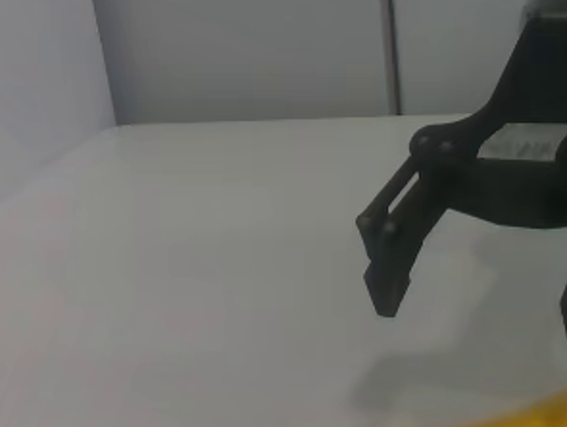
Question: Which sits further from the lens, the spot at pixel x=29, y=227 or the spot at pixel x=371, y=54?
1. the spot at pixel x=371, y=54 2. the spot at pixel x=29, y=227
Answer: 1

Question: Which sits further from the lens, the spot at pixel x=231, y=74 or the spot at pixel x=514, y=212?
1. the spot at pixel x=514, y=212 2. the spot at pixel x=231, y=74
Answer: 2

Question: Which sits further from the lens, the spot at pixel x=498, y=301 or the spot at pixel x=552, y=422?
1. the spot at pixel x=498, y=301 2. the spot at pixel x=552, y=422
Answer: 1

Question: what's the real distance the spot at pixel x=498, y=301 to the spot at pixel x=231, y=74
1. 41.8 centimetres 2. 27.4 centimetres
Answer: 1

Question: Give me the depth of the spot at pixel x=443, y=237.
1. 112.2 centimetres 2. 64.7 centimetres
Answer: 2

